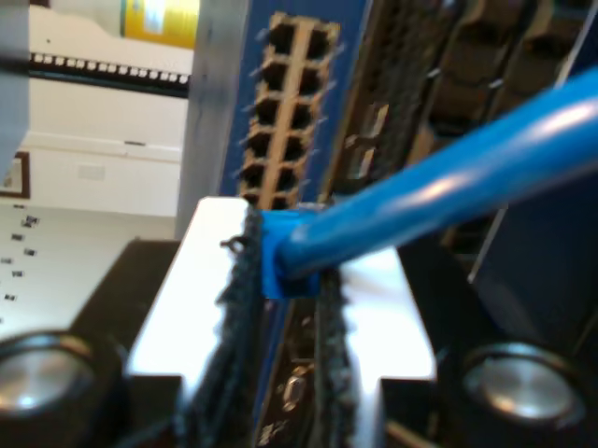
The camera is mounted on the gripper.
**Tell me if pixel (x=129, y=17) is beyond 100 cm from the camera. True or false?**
false

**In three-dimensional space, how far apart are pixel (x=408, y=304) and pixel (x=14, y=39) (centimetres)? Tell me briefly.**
53.7 cm

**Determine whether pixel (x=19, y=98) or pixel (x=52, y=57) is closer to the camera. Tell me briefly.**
The nearer one is pixel (x=19, y=98).

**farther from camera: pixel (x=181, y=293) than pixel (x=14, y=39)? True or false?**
false

